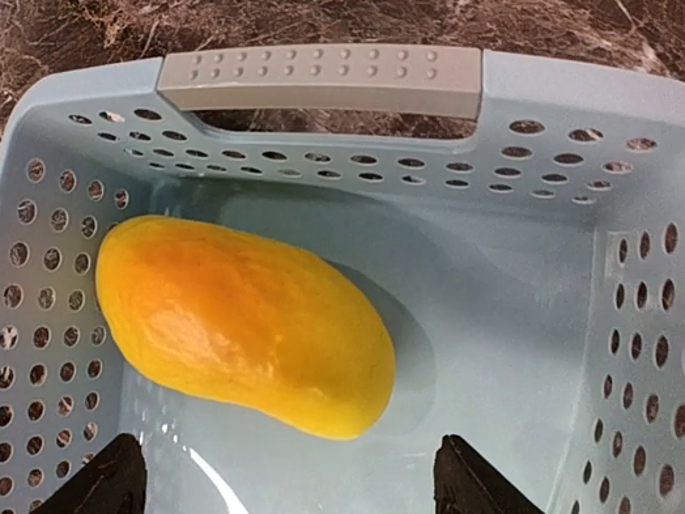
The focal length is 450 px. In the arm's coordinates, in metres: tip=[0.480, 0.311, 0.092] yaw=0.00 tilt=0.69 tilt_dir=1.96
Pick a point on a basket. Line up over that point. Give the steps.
Basket: pixel (534, 259)
Going straight down, the gripper lands at: (325, 427)
Gap right in the image: about 0.072 m
Gap up in the image: about 0.051 m
Image right, in the arm's axes = (cos(yaw), sin(yaw)) = (cos(0.00), sin(0.00)) = (1.000, 0.000)
Image up, in the arm's axes = (-sin(yaw), cos(yaw)) = (0.000, 1.000)
Move = gap right * image right + gap up * image up = 0.072 * (1.000, 0.000) + 0.051 * (0.000, 1.000) = (0.072, 0.051) m
New position = tip + move = (0.480, 0.311) + (0.072, 0.051) = (0.552, 0.362) m
Distance to move = sqrt(0.072^2 + 0.051^2) = 0.088 m
Lined up before the move (within 0.02 m)? 0.088 >= 0.02, so no
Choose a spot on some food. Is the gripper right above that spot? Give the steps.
Food: pixel (226, 315)
Going straight down, the gripper lands at: (325, 427)
Gap right in the image: about -0.027 m
Gap up in the image: about 0.034 m
Image right, in the arm's axes = (cos(yaw), sin(yaw)) = (cos(0.00), sin(0.00)) = (1.000, 0.000)
Image up, in the arm's axes = (-sin(yaw), cos(yaw)) = (0.000, 1.000)
Move = gap right * image right + gap up * image up = -0.027 * (1.000, 0.000) + 0.034 * (0.000, 1.000) = (-0.027, 0.034) m
New position = tip + move = (0.480, 0.311) + (-0.027, 0.034) = (0.453, 0.345) m
Distance to move = sqrt((-0.027)^2 + 0.034^2) = 0.043 m
Lined up (within 0.02 m)? 0.043 >= 0.02, so no
